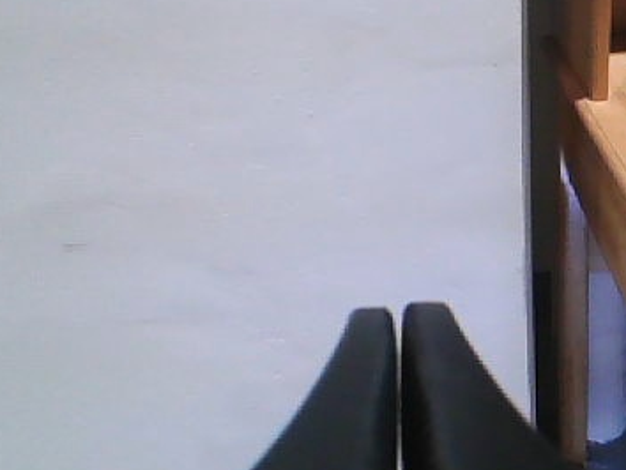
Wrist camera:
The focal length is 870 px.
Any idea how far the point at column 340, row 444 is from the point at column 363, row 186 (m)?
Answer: About 0.760 m
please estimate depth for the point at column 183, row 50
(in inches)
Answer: About 31.2 in
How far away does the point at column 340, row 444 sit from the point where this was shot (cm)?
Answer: About 8.5 cm
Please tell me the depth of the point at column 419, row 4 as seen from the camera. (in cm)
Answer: About 75.5 cm
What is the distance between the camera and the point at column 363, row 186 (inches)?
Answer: About 33.1 in
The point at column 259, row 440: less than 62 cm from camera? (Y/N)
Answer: N
